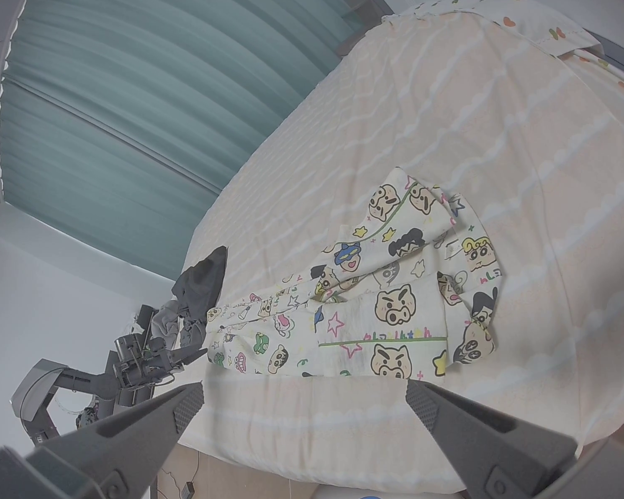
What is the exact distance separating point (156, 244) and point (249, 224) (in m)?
2.07

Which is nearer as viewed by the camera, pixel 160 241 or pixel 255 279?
pixel 255 279

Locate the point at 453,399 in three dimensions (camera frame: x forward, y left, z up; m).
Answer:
(0.058, -0.051, -0.051)

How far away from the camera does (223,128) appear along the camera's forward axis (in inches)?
56.32

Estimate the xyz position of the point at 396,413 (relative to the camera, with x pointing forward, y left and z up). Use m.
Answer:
(0.178, -0.090, -0.166)

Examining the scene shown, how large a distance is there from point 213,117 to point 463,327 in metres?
1.77

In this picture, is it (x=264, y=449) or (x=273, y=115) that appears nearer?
(x=264, y=449)

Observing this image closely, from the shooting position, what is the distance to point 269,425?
0.902 feet

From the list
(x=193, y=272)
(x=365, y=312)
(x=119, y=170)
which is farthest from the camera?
(x=119, y=170)

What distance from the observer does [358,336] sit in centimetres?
22.8

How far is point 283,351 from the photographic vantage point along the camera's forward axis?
1.054 ft

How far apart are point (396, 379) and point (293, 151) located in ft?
2.49

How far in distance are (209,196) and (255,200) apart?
1.29 meters

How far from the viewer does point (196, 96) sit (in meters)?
1.22

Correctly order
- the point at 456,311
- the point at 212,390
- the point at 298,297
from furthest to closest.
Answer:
1. the point at 212,390
2. the point at 298,297
3. the point at 456,311

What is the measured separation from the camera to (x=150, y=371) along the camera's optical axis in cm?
35.4

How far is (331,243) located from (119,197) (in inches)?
89.84

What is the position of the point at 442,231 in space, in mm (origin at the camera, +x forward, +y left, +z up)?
(217, -142, 22)

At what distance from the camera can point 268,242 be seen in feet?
1.81

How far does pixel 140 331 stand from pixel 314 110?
2.68 metres

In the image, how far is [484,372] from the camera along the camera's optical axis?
0.14 metres

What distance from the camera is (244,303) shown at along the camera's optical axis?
462 millimetres

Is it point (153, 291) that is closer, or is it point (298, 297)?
point (298, 297)
